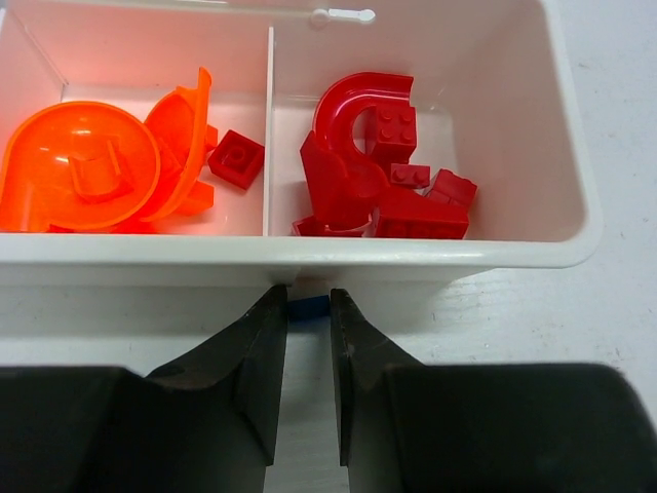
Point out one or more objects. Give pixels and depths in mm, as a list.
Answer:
- blue lego (307,310): 147 mm

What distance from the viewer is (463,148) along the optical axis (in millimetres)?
173

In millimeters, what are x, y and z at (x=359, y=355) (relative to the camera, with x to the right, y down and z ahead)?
(6, 22, 84)

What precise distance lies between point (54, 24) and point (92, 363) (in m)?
0.119

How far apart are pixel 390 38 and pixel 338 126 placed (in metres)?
0.035

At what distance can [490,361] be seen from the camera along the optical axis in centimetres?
15.7

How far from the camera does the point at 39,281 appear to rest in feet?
0.455

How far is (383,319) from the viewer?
6.18 inches

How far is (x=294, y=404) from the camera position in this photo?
14.6 centimetres

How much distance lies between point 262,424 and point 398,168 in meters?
0.099

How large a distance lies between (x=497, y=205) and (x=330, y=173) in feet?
0.205

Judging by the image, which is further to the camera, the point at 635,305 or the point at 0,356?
the point at 635,305

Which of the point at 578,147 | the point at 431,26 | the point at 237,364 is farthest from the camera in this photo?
the point at 431,26

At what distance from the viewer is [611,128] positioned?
0.193 metres

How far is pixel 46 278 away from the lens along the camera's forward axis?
0.129 metres

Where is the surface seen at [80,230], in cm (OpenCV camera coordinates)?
(-8.3, -0.7, 13.1)

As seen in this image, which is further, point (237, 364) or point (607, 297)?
point (607, 297)

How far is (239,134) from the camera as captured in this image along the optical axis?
165mm
